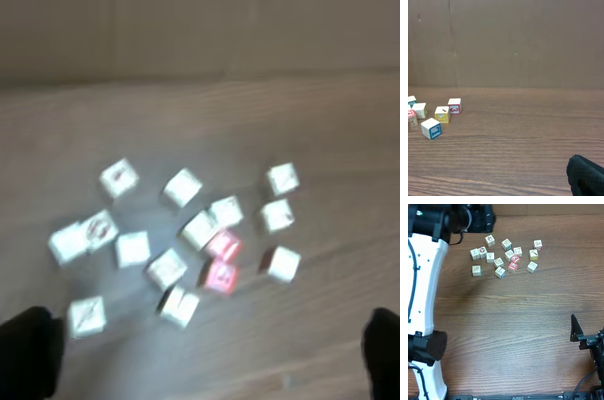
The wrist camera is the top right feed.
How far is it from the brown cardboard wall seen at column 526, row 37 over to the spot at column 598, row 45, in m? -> 0.202 meters
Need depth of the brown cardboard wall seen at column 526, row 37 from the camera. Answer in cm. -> 56.1 centimeters
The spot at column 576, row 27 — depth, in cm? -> 54.9 centimeters
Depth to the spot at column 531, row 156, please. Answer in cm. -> 35.9 centimeters
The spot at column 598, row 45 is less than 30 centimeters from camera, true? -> Nope
